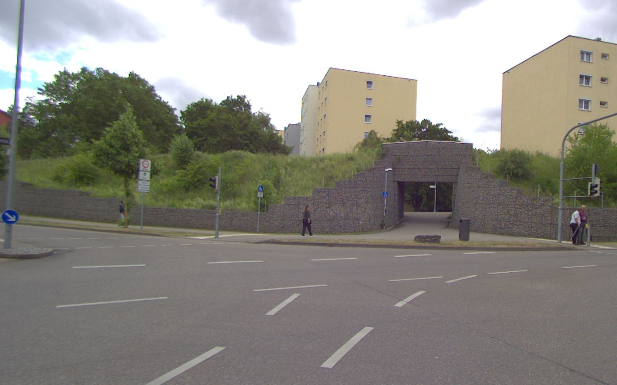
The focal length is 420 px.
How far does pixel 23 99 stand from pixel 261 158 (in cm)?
4742

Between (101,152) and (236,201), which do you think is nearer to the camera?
(101,152)

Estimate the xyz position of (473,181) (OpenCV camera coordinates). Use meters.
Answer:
(10.76, -0.72, 26.72)

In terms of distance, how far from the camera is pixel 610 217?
22.3 metres

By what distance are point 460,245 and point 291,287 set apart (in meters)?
10.5

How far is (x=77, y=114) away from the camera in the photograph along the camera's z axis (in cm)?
5840

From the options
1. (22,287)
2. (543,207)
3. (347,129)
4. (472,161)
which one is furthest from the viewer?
(347,129)

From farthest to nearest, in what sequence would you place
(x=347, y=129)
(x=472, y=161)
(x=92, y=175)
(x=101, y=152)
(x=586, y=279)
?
(x=347, y=129) > (x=92, y=175) > (x=472, y=161) > (x=101, y=152) > (x=586, y=279)

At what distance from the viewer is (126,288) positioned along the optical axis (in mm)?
7698

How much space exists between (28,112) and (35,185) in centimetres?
3374

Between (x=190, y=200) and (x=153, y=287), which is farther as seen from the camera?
(x=190, y=200)

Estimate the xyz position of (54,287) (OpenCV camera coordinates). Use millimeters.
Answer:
(-4345, 1592, 7712)

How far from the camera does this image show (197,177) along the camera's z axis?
36352 millimetres

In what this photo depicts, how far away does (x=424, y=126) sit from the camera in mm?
60860

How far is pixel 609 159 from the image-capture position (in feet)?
89.5

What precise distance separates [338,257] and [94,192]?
30651 millimetres

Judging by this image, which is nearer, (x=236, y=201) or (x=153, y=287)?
(x=153, y=287)

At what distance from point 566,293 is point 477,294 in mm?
1717

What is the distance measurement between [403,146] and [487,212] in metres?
9.68

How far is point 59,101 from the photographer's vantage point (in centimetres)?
5869

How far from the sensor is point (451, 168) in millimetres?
31028

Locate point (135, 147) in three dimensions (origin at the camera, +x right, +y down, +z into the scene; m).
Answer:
(-9.73, -2.42, 25.35)

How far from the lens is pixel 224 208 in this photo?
28.9m
